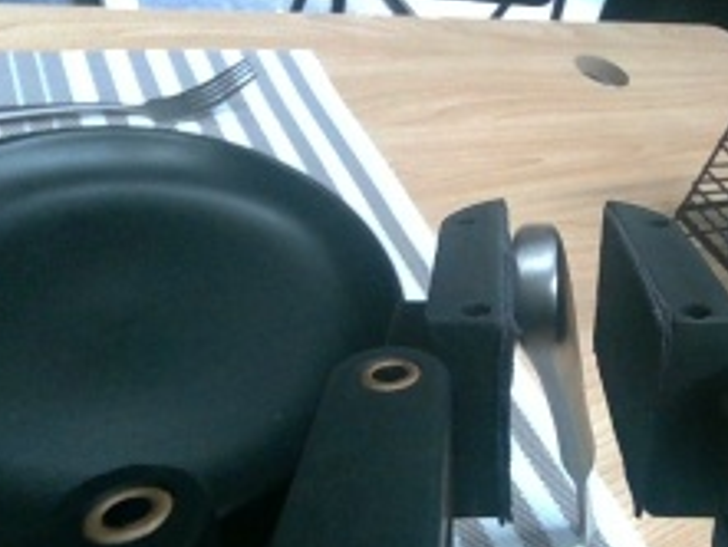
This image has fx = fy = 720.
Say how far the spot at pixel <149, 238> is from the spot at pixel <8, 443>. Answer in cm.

10.3 centimeters.

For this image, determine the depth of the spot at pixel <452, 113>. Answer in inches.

18.8 inches.

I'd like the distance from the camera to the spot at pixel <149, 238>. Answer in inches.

13.1 inches.

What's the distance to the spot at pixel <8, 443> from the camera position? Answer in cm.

26.2 centimeters.

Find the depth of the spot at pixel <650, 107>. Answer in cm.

54.5 centimeters.

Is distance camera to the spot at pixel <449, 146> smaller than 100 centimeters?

Yes.

